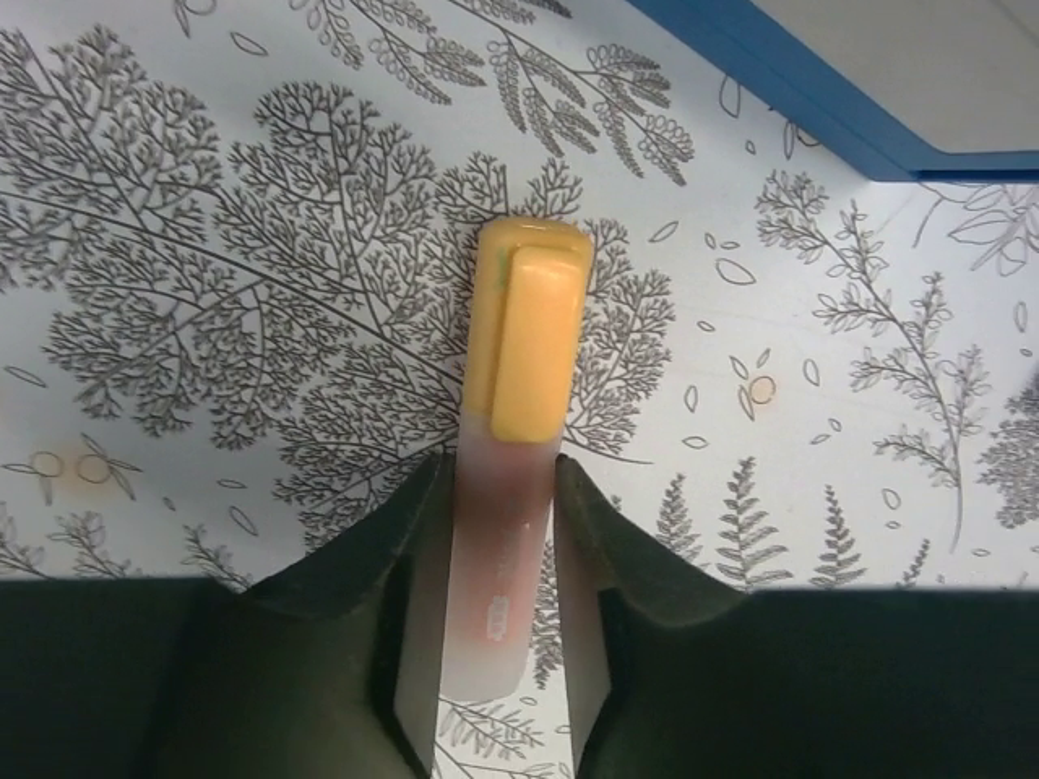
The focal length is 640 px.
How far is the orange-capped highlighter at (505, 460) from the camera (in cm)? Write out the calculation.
True span ≈ 2.0 cm
Opposite edges: (458, 455), (552, 465)
Span in the image = √((552 - 458)² + (465 - 455)²) = 95 px
Distance from the camera = focal length · true span / span in the image = 640 · 2.0 / 95 = 13.5 cm
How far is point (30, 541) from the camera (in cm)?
14.0
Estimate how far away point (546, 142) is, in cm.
13.3
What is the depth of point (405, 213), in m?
0.13
